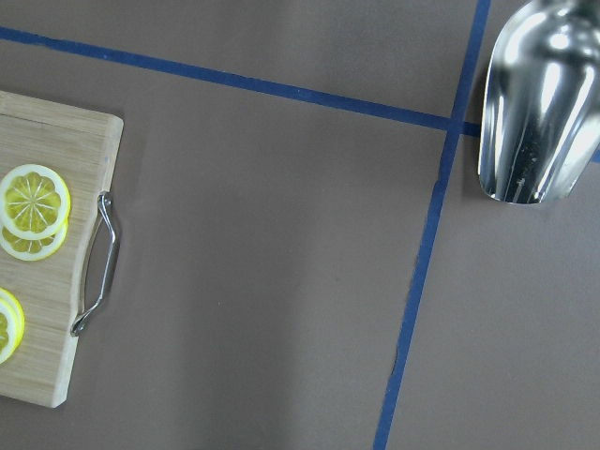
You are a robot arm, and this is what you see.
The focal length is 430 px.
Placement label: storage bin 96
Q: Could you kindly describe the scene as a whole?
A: The scene is a plain grey surface crossed by two blue lines. A light wooden board with a metal handle lies at the left, bearing yellow citrus slices, while a polished metal scoop rests at the upper right. Much of the surface between them is empty.
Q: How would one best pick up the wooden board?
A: It would be best to grasp it by the metal handle on its edge and keep it level so that the slices do not slide off.
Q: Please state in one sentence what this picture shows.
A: The picture shows a grey surface marked with blue lines, on which a shiny metal scoop and a wooden board with lemon slices are placed.
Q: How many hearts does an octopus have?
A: An octopus has three hearts.
Q: how far away is the shiny metal scoop seen at (540, 102) from pixel (204, 131)
Roughly is fine. Spell it out.
A: two hundred fifty-six millimetres
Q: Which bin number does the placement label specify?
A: The placement label specifies bin 96.
Q: Using depth, how far is pixel (240, 117) from pixel (508, 384)? Roughly is fine. Spell it out.
A: three hundred four millimetres
